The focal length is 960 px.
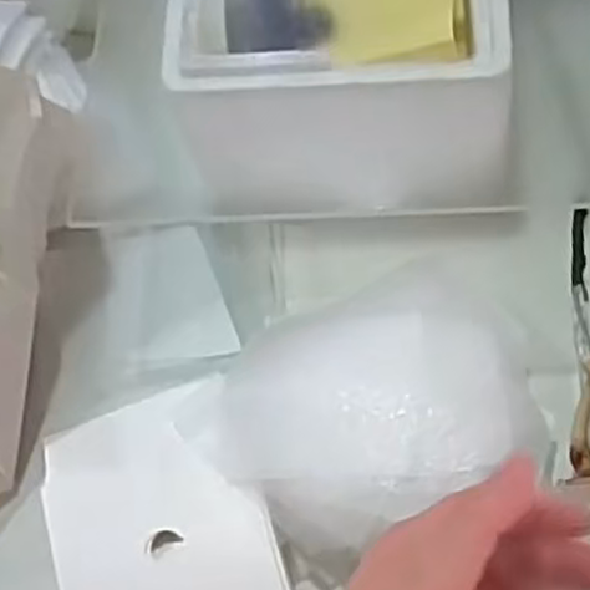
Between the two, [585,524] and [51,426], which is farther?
[51,426]

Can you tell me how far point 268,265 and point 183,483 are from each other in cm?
13.8

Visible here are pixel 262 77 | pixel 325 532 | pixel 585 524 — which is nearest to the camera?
pixel 585 524

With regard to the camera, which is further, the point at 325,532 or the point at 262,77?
the point at 262,77

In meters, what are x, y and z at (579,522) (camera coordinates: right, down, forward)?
(0.109, 0.087, 0.354)

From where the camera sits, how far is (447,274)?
18.53 inches

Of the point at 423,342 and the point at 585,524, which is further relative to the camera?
the point at 423,342

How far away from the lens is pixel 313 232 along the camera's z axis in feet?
1.805

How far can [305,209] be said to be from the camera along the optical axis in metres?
0.535

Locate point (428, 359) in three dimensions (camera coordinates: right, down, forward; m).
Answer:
(0.063, 0.030, 0.446)

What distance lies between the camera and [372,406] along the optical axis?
0.441 meters

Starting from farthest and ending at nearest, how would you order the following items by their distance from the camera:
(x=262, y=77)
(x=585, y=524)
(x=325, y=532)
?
(x=262, y=77)
(x=325, y=532)
(x=585, y=524)

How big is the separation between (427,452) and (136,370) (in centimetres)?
17.4

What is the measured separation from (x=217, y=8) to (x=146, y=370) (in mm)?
187

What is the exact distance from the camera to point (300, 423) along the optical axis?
0.448 meters

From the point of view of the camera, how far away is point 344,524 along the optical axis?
0.426 m

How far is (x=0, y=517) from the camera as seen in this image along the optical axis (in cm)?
50.1

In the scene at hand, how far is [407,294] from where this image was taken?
1.521 ft

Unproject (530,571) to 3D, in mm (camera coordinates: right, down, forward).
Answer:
(91, 107, 357)

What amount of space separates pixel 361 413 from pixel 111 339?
0.160 meters

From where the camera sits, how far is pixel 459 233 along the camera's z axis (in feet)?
1.759

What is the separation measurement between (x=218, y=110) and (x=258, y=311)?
105 mm

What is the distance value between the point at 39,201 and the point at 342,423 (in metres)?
0.219
